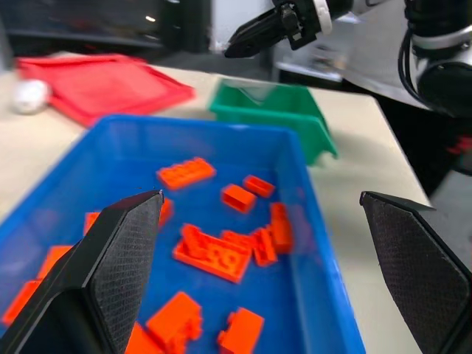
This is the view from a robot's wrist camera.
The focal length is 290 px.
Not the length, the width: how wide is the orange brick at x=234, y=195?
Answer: 2.4 centimetres
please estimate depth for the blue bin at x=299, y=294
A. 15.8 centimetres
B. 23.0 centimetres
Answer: B.
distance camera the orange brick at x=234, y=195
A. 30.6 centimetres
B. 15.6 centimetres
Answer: A.
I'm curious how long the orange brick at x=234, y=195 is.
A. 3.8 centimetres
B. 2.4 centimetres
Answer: A.
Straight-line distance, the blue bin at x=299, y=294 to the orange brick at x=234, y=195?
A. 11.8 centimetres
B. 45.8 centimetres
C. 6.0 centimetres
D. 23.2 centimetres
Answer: A.
